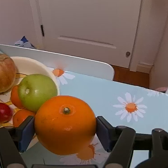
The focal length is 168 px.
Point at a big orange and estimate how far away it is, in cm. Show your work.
Location: (65, 123)
Edge pixels: (34, 125), (96, 125)
Span in the image = 96 - 34 = 62 px
Physical span ≈ 4.8 cm
Depth = focal length · physical span / span in the image = 168 · 4.8 / 62 = 13.0 cm
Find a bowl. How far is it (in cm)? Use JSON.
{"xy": [43, 67], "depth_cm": 28.6}
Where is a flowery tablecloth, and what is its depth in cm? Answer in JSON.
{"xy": [163, 121], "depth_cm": 23.0}
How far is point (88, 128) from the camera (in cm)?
12.2
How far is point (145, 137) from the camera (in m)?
0.087
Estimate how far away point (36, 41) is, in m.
1.464
